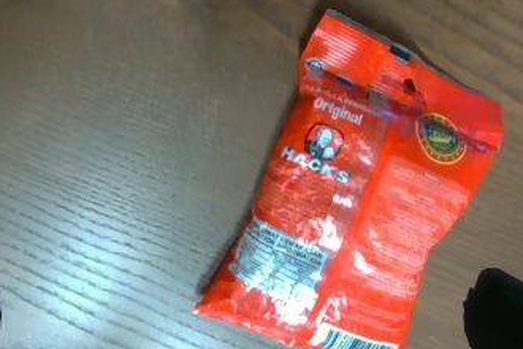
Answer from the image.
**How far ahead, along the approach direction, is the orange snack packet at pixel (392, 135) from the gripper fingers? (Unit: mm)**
145 millimeters.

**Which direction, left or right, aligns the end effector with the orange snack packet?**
Right.

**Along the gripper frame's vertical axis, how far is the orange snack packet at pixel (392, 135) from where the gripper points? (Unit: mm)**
44 millimeters down.

